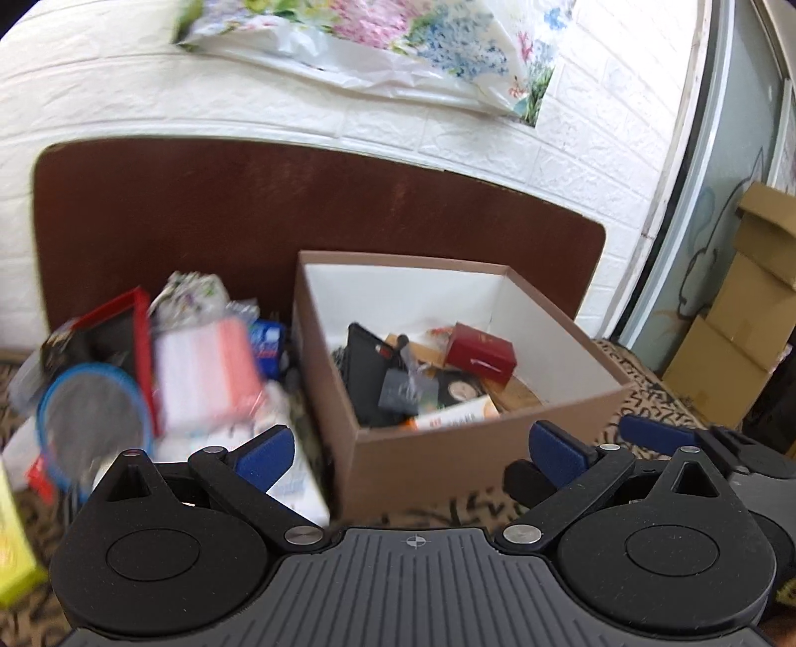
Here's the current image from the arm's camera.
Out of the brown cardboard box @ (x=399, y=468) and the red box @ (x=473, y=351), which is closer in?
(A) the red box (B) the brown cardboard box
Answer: B
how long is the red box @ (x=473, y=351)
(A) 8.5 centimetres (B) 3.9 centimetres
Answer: A
